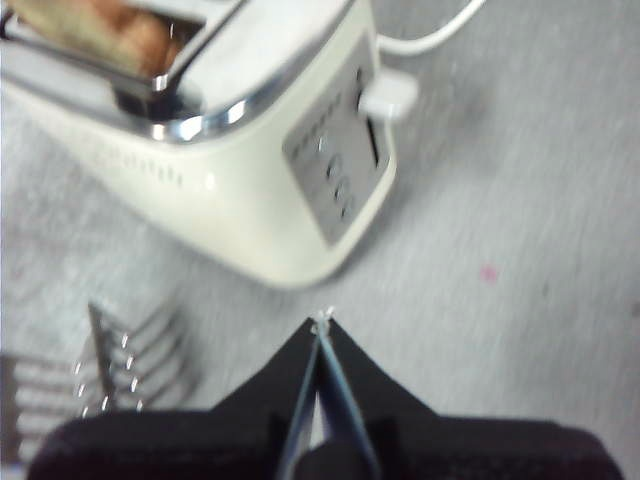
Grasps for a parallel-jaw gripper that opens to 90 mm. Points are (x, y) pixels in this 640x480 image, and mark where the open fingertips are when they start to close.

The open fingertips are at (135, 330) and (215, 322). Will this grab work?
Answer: No

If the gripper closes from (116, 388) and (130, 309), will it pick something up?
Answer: No

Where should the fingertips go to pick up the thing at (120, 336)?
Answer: [[89, 347], [159, 347]]

